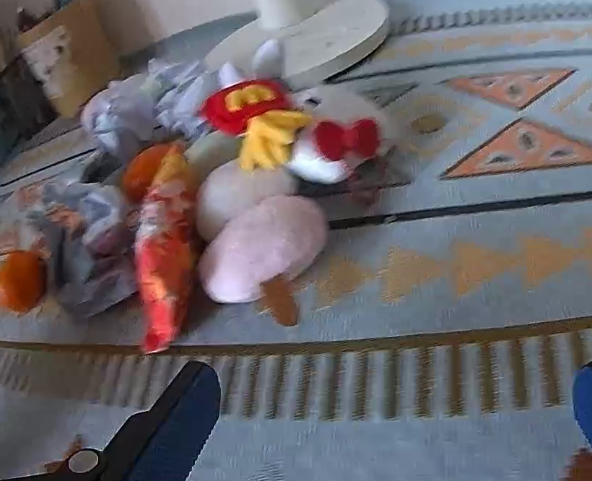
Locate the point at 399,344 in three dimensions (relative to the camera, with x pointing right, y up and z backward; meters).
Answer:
(0.036, -0.037, -0.152)

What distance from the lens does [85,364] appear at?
8.12 inches

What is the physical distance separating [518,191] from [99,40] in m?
0.451

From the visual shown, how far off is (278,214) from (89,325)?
128 mm

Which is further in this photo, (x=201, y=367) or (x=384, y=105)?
(x=384, y=105)

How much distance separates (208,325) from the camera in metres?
0.191

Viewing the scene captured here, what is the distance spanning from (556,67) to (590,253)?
0.144 meters

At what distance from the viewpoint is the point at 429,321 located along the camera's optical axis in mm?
153

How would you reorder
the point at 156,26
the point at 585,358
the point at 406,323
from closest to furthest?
the point at 585,358
the point at 406,323
the point at 156,26

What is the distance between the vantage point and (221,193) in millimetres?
196

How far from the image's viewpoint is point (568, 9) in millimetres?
261

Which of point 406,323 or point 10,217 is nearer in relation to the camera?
point 406,323

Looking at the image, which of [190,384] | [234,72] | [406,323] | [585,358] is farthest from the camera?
[234,72]

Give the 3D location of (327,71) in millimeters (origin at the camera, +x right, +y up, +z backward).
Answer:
(18, 113, -284)

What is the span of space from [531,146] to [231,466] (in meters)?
0.191

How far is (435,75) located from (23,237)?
0.339 m

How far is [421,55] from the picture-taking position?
0.275 metres

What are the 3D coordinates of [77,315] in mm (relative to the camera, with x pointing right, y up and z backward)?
(-127, -42, -231)

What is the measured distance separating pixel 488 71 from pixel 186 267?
204 millimetres

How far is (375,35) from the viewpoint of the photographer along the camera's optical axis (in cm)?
29.0

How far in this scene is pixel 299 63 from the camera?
0.956 ft

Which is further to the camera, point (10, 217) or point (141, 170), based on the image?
point (10, 217)

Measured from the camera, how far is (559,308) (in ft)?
0.442
